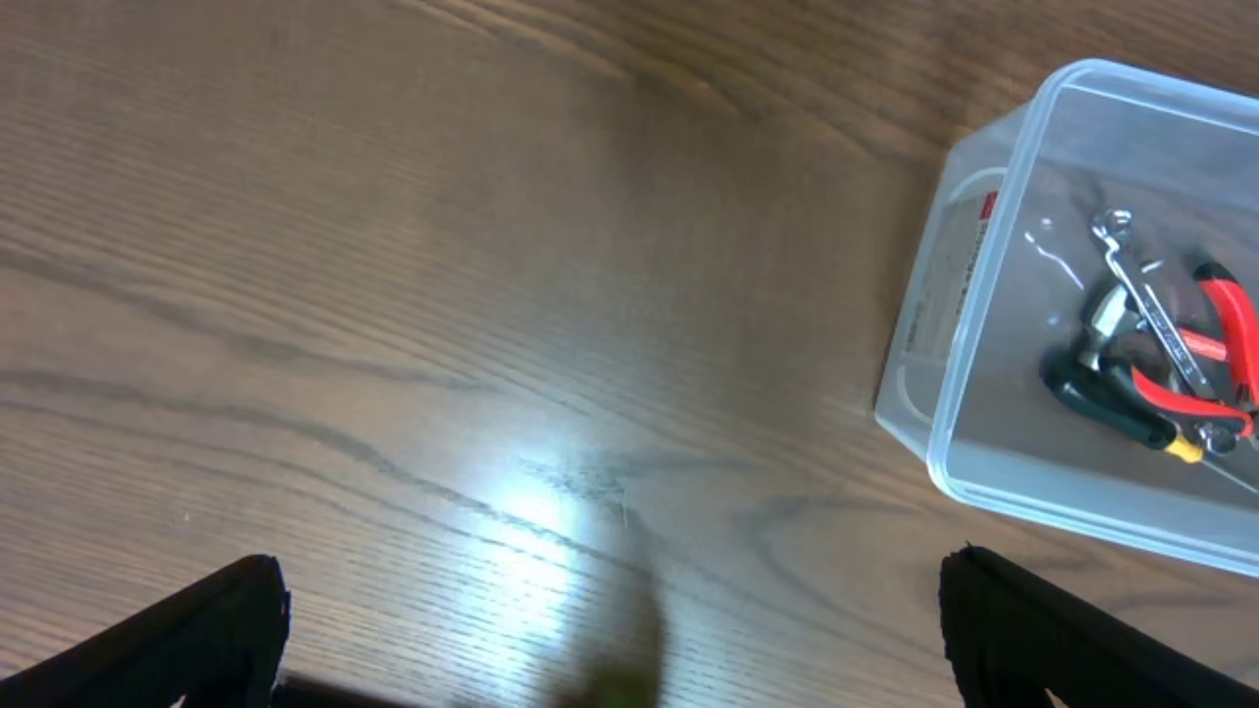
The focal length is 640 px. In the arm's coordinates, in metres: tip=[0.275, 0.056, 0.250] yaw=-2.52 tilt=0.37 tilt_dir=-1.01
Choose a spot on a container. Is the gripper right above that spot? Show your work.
Container: pixel (1130, 138)
Where the gripper would land: (620, 374)
Offset right in the picture ≈ 0.240 m
Offset up in the picture ≈ 0.122 m
Picture right, in the arm's axes = (cos(yaw), sin(yaw)) = (cos(-2.52), sin(-2.52)) = (-0.813, -0.582)
Picture up, in the arm's axes = (-sin(yaw), cos(yaw)) = (0.582, -0.813)
Move = offset right * picture right + offset up * picture up = 0.240 * (-0.813, -0.582) + 0.122 * (0.582, -0.813) = (-0.124, -0.239) m
Target = tip + move = (0.275, 0.056) + (-0.124, -0.239) = (0.151, -0.183) m
Distance to move = sqrt((-0.124)^2 + (-0.239)^2) = 0.269 m
Lined up (within 0.02 m)? 0.269 >= 0.02, so no
